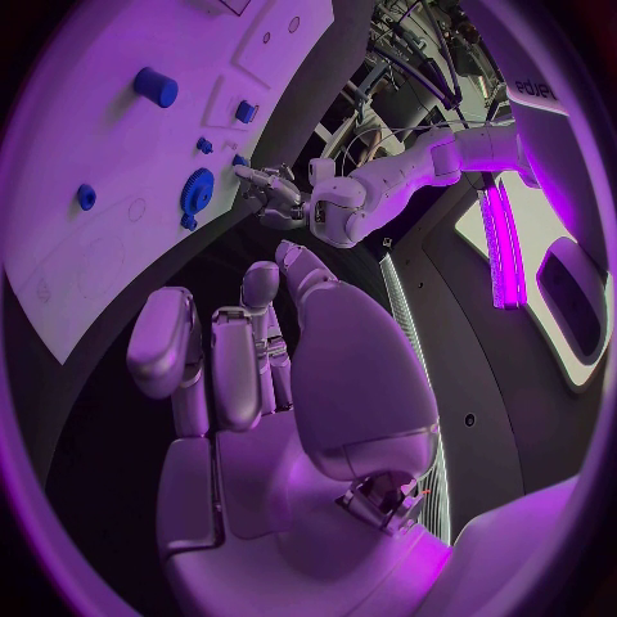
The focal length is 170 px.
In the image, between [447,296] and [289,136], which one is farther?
[447,296]

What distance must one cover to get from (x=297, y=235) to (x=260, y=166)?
1036mm

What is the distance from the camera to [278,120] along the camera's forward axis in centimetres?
27.6

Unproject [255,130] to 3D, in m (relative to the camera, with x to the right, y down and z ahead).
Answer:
(-0.084, -0.251, 0.236)

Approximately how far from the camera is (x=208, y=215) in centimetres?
28.6

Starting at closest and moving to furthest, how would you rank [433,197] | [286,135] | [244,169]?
[244,169]
[286,135]
[433,197]

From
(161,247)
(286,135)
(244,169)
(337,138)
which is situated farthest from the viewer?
(337,138)

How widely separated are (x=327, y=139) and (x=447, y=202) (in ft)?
6.743

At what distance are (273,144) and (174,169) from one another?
0.942ft

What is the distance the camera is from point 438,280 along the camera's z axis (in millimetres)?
1605

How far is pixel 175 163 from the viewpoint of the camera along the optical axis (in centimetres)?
13.7

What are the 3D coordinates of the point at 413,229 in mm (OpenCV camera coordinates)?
(1785, -1028, 2360)

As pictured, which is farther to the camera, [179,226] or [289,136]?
[289,136]

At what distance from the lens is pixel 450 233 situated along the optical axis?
1670mm

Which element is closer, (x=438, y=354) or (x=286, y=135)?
(x=286, y=135)

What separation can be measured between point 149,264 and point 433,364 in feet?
6.103

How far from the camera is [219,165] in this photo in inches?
8.61

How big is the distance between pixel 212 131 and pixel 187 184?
0.064 metres

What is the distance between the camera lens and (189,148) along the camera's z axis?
5.62 inches

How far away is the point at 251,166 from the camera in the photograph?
323mm

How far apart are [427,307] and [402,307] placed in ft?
1.107

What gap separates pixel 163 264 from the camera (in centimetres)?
24.4

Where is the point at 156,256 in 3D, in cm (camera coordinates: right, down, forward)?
(-21.7, -6.2, 19.7)
